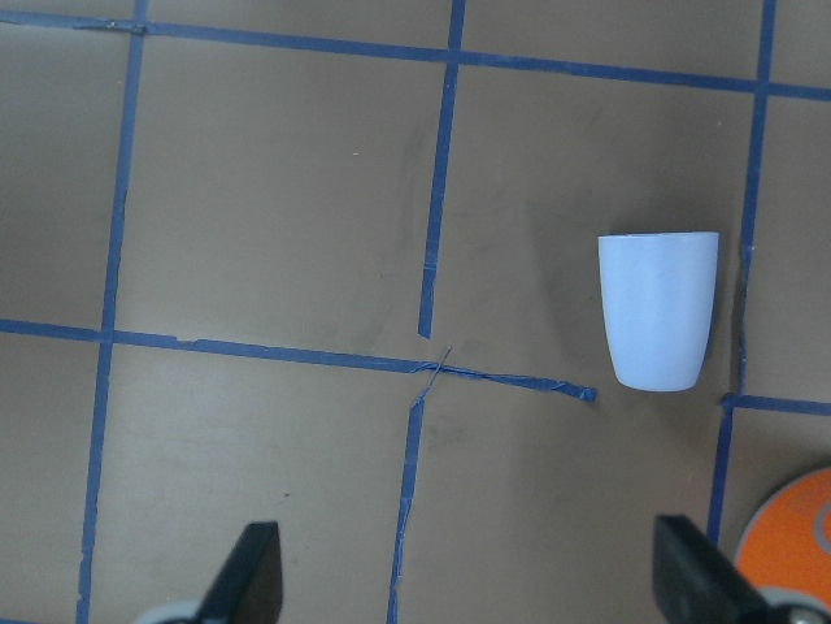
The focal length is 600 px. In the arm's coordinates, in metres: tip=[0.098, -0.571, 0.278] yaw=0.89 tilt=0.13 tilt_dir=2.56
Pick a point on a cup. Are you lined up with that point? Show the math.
Cup: at (656, 276)
Spot straight below the gripper: (443, 396)
Error right in the picture ≈ 0.140 m
Error up in the picture ≈ 0.084 m
Picture right, in the arm's axes = (cos(yaw), sin(yaw)) = (cos(0.89), sin(0.89)) = (0.629, 0.777)
Picture up, in the arm's axes = (-sin(yaw), cos(yaw)) = (-0.777, 0.629)
Move = error right × picture right + error up × picture up = 0.140 × (0.629, 0.777) + 0.084 × (-0.777, 0.629) = (0.023, 0.162) m
Goal = tip + move = (0.098, -0.571) + (0.023, 0.162) = (0.121, -0.409) m
Length of the move = √(0.023² + 0.162²) = 0.164 m
Lined up (within 0.02 m)? 0.164 ≥ 0.02, so no
